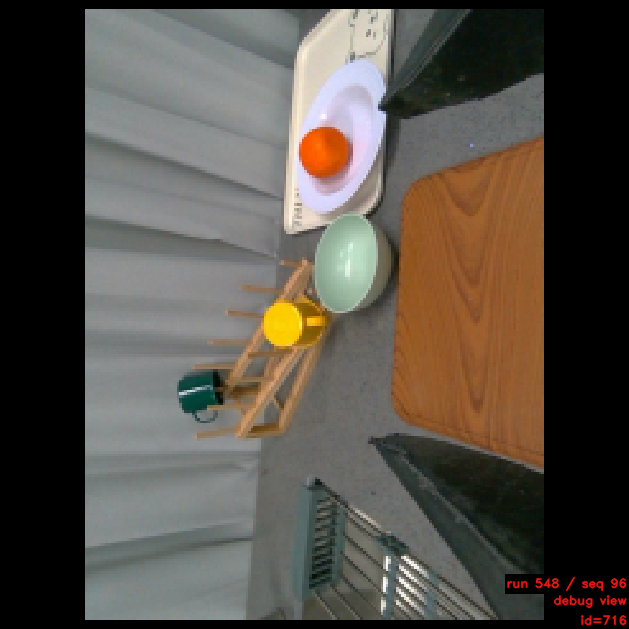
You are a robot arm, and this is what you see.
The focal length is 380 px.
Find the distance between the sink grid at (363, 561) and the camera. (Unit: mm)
638 mm
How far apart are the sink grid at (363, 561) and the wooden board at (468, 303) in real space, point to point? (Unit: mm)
495 mm
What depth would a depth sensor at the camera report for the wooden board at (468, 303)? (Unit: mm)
407 mm
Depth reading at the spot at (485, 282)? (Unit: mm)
392 mm
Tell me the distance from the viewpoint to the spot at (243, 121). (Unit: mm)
739 mm
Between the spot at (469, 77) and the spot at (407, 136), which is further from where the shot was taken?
the spot at (407, 136)
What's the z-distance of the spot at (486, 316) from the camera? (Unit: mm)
388 mm
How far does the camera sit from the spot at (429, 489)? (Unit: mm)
76 mm
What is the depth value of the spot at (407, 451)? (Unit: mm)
86 mm
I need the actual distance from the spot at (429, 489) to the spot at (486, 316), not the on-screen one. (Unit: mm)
347 mm
